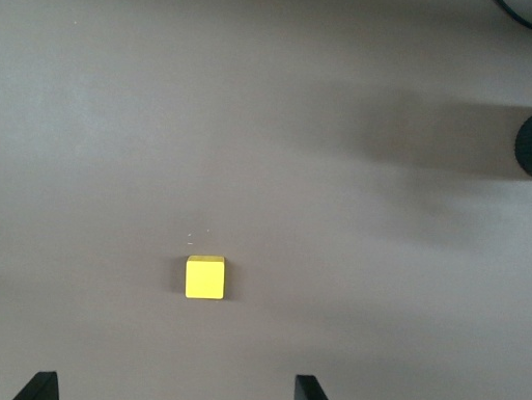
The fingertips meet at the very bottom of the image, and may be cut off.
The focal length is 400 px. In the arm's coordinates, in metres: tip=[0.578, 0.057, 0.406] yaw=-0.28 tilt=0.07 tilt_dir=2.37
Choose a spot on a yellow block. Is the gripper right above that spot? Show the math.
Yellow block: at (205, 270)
Spot straight below the gripper: (213, 260)
Gap right in the picture ≈ -0.009 m
Gap up in the picture ≈ -0.012 m
Picture right, in the arm's axes = (cos(yaw), sin(yaw)) = (cos(-0.28), sin(-0.28)) = (0.961, -0.276)
Picture up, in the arm's axes = (-sin(yaw), cos(yaw)) = (0.276, 0.961)
Move = gap right × picture right + gap up × picture up = -0.009 × (0.961, -0.276) + (-0.012) × (0.276, 0.961) = (-0.012, -0.009) m
Goal = tip + move = (0.578, 0.057) + (-0.012, -0.009) = (0.566, 0.048) m
Length of the move = √((-0.012)² + (-0.009)²) = 0.015 m
Lined up (within 0.02 m)? 0.015 < 0.02, so yes
